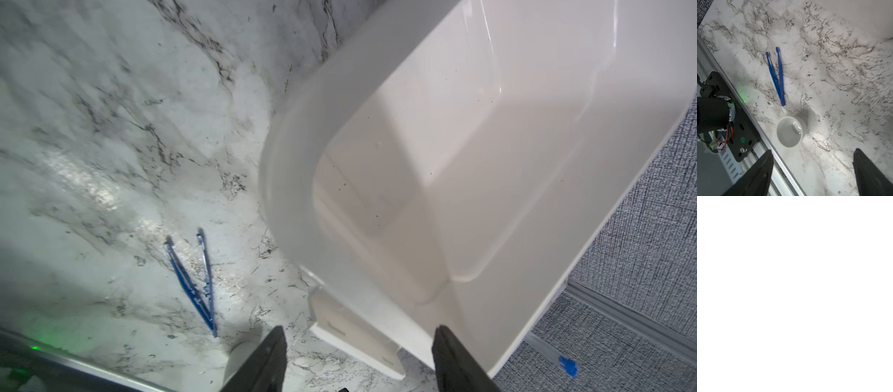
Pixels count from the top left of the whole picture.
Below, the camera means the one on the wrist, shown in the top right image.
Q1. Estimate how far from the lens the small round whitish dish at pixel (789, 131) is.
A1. Close to 7.4 inches.

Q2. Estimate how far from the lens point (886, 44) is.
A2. Close to 5.4 inches.

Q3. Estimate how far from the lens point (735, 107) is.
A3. Close to 10.1 inches.

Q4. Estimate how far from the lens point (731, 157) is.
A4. Close to 10.5 inches.

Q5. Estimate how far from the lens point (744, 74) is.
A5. Close to 10.3 inches.

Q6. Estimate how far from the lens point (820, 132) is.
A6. Close to 7.1 inches.

